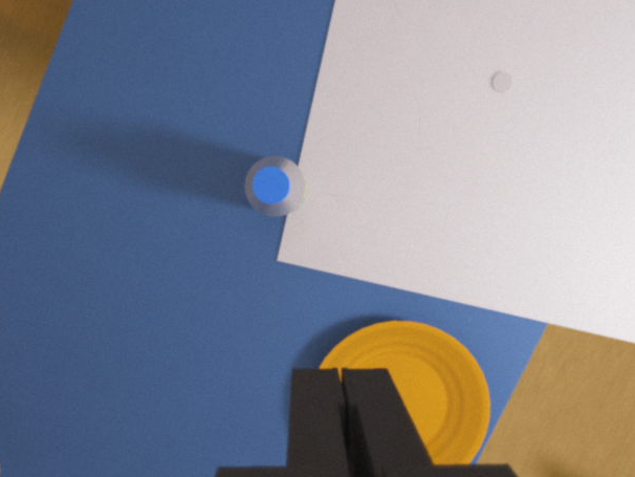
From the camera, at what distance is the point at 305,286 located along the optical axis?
1.631 ft

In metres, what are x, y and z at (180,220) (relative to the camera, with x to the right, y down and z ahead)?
(-0.145, -0.019, 0.492)

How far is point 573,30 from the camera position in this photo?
18.65 inches

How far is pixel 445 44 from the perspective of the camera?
47.5cm

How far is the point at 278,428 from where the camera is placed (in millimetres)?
510

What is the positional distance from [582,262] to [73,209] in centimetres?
54.1

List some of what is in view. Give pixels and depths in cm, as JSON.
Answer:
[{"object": "bottle", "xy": [276, 187], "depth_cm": 37.7}, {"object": "plate", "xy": [425, 383], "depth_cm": 50.1}]

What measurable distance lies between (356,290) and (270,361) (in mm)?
121

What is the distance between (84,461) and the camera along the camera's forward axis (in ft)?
1.69

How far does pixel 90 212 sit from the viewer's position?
49.1cm

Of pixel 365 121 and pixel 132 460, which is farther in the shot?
pixel 132 460

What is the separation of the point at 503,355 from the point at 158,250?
388 millimetres

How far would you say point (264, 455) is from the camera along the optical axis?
513 millimetres

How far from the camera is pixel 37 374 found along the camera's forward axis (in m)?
0.51

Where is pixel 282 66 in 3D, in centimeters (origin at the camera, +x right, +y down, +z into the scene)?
(-3.6, -17.7, 47.9)

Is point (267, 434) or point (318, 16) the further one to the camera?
point (267, 434)

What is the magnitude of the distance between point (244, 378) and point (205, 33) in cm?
36.7

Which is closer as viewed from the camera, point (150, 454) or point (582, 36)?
point (582, 36)
